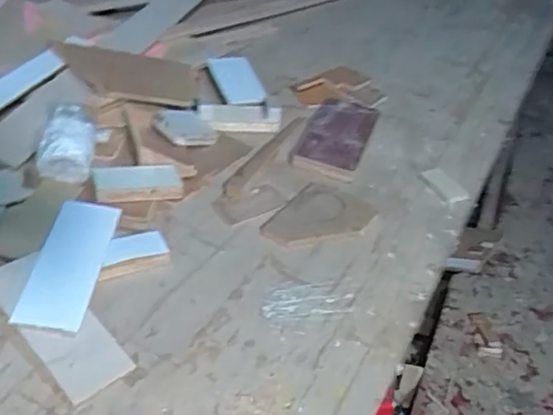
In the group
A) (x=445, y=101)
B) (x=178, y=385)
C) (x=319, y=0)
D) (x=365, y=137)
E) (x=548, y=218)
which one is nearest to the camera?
(x=178, y=385)

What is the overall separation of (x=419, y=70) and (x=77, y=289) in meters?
0.780

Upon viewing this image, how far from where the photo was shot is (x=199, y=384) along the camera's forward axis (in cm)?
56.6

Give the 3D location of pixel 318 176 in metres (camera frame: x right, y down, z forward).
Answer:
(0.058, -0.043, 0.836)

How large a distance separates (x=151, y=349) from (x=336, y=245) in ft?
0.837

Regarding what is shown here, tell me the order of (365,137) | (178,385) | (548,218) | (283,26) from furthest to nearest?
(548,218) → (283,26) → (365,137) → (178,385)

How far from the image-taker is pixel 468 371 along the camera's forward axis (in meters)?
1.334

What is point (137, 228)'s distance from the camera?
0.701 meters

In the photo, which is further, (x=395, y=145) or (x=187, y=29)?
(x=187, y=29)

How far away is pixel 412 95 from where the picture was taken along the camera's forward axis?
1.063 meters

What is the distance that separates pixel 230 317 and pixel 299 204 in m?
0.211

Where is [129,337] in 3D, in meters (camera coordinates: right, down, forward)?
(-0.143, 0.127, 0.595)

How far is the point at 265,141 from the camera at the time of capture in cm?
89.2

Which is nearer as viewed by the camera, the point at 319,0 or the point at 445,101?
the point at 445,101

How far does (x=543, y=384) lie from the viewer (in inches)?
51.39

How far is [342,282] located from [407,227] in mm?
141

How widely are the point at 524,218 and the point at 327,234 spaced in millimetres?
1205

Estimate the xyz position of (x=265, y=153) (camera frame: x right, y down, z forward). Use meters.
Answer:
(-0.015, -0.076, 0.859)

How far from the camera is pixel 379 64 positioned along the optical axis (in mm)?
1137

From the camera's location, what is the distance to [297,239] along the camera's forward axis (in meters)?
0.731

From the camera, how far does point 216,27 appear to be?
117.4 centimetres

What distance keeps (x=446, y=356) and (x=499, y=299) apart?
26.3cm
